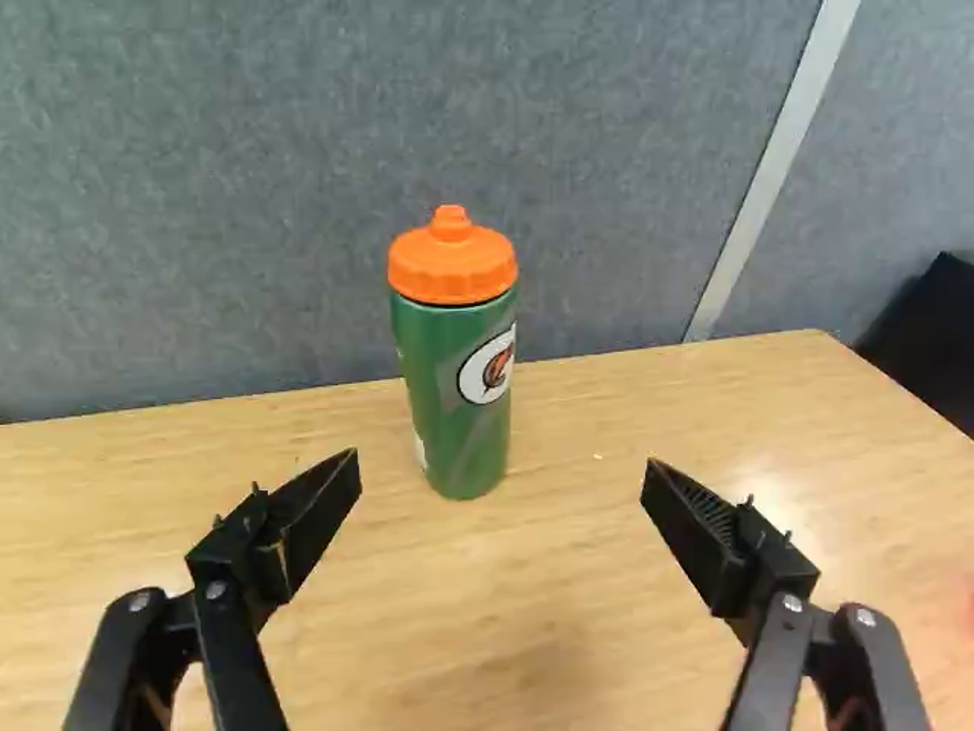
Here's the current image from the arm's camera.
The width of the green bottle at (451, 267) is 6.8 centimeters.
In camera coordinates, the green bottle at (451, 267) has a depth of 17.4 centimeters.
